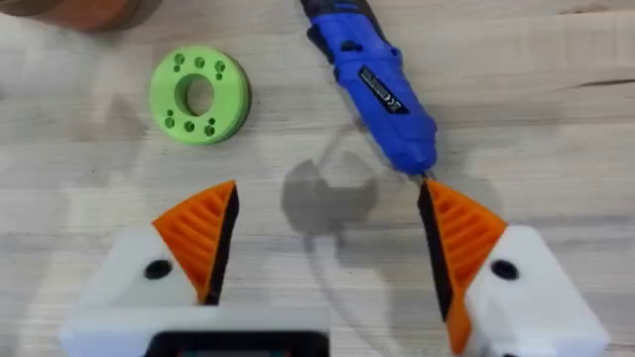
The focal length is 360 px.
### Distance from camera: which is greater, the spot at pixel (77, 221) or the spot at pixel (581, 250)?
spot at pixel (77, 221)

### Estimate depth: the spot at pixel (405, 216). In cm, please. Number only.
33.0

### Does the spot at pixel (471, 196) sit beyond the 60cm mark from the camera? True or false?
false

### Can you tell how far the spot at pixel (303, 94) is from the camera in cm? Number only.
33.4

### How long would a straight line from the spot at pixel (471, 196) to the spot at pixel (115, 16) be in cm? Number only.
35.7

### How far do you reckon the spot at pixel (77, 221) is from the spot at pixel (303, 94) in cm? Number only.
26.4

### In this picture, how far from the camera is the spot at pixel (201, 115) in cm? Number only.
34.4

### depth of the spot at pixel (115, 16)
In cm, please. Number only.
32.5

